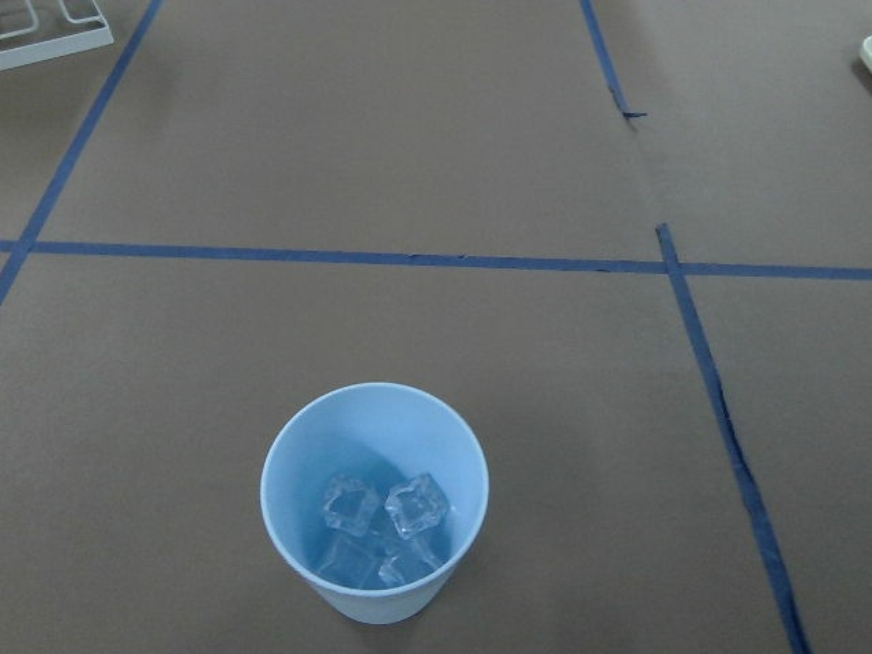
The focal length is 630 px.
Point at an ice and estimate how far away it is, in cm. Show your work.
Pixel: (416, 504)
Edges: (391, 517), (442, 492)
Span in pixels = √((442 - 391)² + (517 - 492)²) = 57 px
Physical span ≈ 2.4 cm
Distance = focal length · physical span / span in pixels = 630 · 2.4 / 57 = 26.5 cm
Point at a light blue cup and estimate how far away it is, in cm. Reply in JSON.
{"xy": [386, 432], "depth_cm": 25.6}
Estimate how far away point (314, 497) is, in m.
0.260
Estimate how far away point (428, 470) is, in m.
0.264
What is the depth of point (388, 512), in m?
0.266
